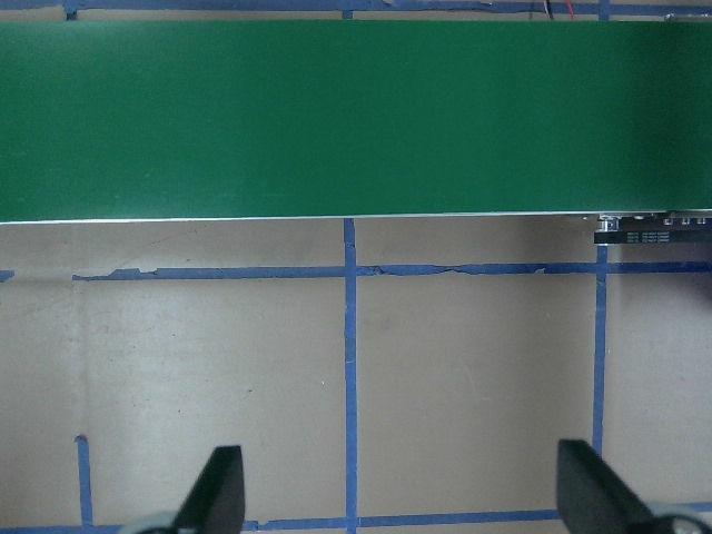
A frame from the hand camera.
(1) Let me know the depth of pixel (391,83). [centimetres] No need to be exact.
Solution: 40 centimetres
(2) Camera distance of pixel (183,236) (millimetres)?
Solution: 465 millimetres
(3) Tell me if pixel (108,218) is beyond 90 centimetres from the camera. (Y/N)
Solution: N
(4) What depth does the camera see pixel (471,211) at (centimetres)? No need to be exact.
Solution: 40 centimetres
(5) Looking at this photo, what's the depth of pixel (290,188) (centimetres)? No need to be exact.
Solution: 40 centimetres
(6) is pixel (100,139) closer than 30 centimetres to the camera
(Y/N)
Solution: N
